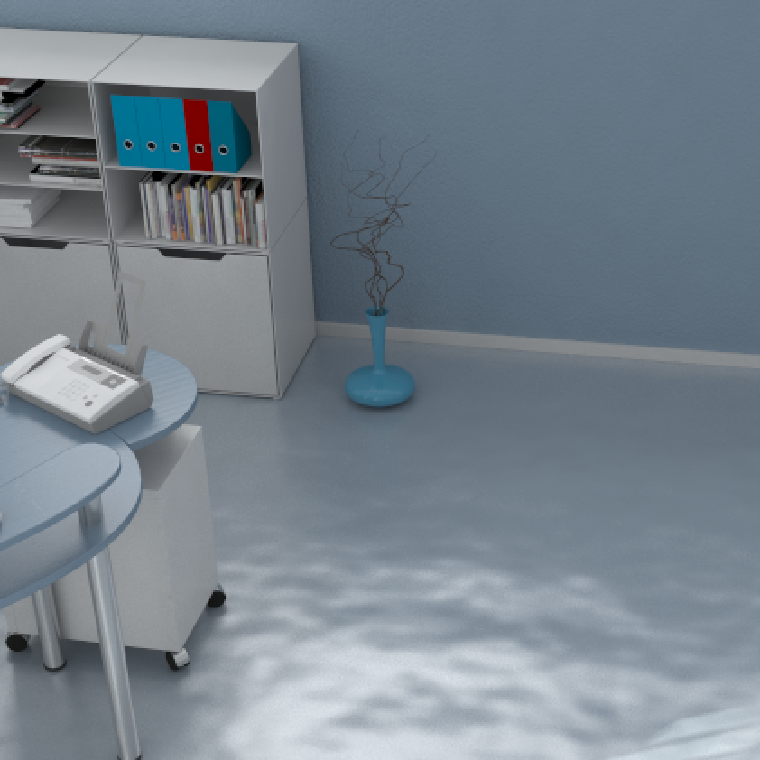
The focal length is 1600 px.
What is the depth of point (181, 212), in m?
5.615
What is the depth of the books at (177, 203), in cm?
562.1
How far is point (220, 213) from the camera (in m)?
5.583
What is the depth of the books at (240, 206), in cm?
559.1
